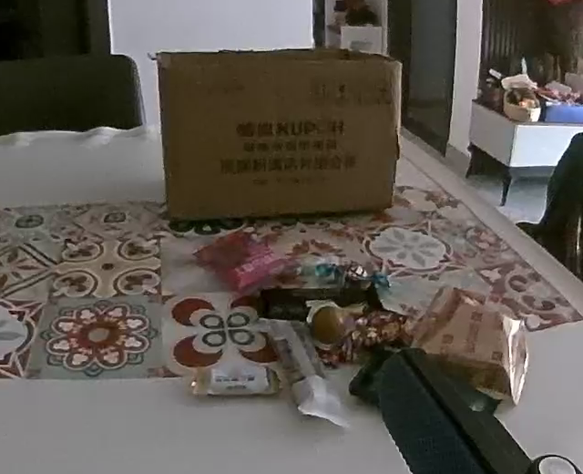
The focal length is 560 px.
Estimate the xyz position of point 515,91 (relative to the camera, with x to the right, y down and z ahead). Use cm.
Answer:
(104.2, -61.7, 234.6)

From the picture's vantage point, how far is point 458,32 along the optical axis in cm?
273.1

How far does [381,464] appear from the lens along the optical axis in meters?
0.292

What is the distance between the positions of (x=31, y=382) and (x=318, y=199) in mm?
325

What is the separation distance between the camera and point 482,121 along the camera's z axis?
256.6cm

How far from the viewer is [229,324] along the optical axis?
400 millimetres

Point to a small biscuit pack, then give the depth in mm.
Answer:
(236, 379), 344 mm

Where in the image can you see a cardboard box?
(278, 135)

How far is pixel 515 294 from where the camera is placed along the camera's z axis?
1.482ft

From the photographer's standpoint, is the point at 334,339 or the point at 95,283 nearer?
the point at 334,339

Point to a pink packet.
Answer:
(240, 258)

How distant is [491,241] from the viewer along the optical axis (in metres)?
0.535

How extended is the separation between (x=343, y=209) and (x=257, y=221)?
8.8 cm

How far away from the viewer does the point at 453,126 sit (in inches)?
115.95

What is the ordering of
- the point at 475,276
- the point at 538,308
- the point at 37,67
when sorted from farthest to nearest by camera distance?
1. the point at 37,67
2. the point at 475,276
3. the point at 538,308

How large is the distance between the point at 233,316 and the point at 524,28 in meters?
2.685

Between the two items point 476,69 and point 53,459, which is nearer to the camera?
point 53,459

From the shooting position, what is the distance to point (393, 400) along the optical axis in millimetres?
113

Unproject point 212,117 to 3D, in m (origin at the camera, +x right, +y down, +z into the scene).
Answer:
(-0.069, -0.107, 0.492)

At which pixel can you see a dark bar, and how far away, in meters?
(314,300), 0.420 meters

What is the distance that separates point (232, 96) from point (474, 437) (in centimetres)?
44.1

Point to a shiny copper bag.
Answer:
[473,342]
